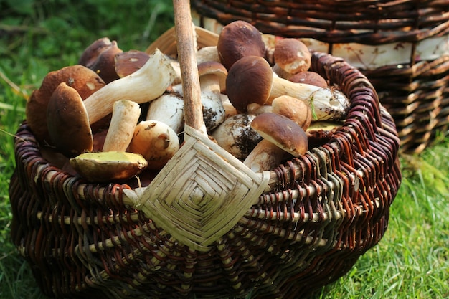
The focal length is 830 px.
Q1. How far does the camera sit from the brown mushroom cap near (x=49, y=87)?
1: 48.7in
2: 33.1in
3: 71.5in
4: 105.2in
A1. 2: 33.1in

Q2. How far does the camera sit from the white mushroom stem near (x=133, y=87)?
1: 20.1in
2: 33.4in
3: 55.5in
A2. 2: 33.4in

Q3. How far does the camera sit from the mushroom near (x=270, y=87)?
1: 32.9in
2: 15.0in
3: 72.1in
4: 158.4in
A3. 1: 32.9in

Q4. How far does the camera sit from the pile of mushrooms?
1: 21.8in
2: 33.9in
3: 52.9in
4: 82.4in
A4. 2: 33.9in

